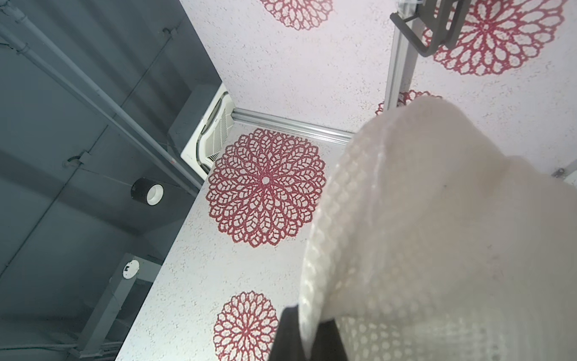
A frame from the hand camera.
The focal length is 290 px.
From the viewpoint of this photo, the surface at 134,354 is 77 cm away.
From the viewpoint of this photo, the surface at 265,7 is 60 cm away.
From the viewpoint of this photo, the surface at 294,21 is 61 cm away.
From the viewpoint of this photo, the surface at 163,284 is 83 cm away.
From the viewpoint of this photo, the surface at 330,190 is 9 cm away.
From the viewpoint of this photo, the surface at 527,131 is 61 cm away.
